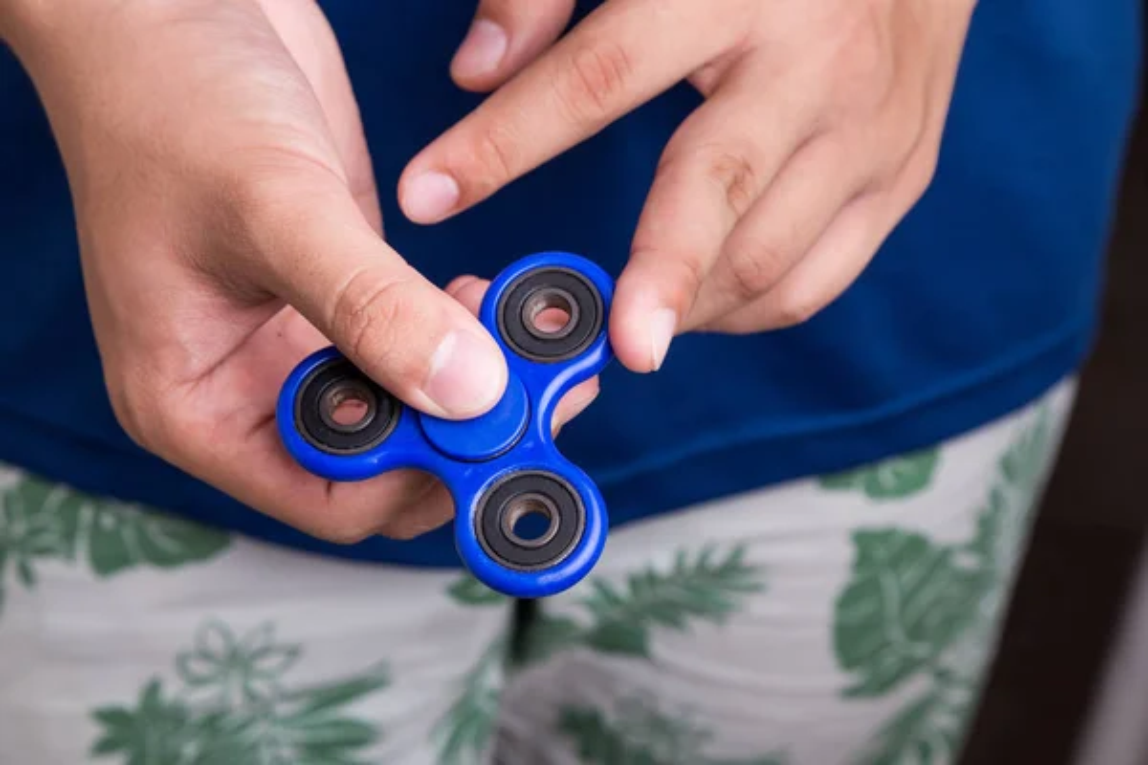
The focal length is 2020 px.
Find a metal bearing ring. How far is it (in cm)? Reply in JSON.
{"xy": [542, 301], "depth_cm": 43.0}
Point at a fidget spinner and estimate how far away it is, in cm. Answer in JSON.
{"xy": [492, 448], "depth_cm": 41.7}
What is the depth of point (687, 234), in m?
0.427
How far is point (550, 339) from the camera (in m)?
0.429
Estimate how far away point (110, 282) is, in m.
0.440
